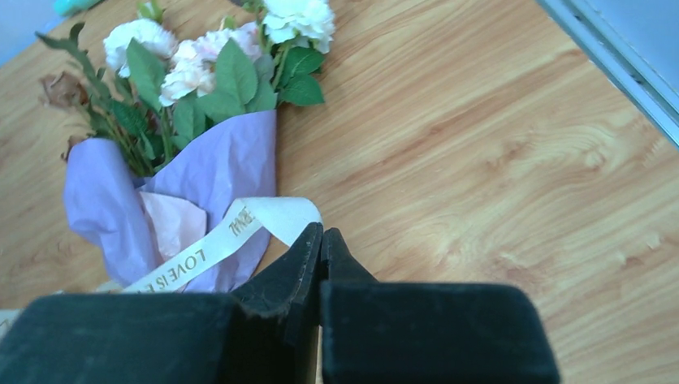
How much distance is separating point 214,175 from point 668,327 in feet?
1.186

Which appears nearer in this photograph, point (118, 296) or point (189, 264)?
point (118, 296)

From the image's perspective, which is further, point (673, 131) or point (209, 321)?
point (673, 131)

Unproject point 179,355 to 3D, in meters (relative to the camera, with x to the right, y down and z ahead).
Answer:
(-0.014, 0.014, 0.031)

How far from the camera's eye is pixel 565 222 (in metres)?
0.284

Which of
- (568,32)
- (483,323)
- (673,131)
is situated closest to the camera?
(483,323)

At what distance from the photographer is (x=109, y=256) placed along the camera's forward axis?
0.301 metres

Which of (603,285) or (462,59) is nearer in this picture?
(603,285)

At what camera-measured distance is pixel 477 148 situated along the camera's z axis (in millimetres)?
316

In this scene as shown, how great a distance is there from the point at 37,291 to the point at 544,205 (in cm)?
55.5

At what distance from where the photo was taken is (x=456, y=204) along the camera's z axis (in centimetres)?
30.9

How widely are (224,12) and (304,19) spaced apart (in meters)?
0.179

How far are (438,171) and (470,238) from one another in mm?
66

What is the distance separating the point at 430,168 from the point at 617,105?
163mm

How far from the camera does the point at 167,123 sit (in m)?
0.363

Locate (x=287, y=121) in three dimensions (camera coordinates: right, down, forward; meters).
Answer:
(-0.056, -0.076, 0.373)

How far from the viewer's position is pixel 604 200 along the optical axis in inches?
11.02

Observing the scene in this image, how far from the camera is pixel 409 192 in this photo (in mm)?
322

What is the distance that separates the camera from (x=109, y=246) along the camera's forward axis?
11.91 inches

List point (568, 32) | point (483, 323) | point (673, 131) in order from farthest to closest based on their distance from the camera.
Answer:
point (568, 32) > point (673, 131) > point (483, 323)

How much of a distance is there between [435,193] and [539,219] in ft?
0.283

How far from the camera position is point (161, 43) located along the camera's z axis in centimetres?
35.5

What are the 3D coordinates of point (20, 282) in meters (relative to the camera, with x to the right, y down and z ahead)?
(-0.389, 0.111, 0.419)
